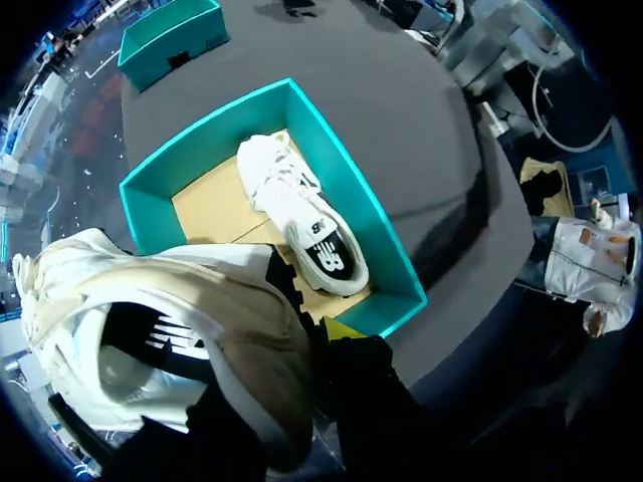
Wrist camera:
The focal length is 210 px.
> What is the distance between the camera and the spot at pixel [422, 374]? I need it in inches.
15.5
> What's the camera's distance to the spot at pixel [282, 256]? I need it in inches.
14.3
> How much distance separates the camera from the spot at pixel [317, 99]? I need it in inches.
15.2
> I want to know how far the spot at pixel [419, 166] is from the camera. I need it in inches.
15.9
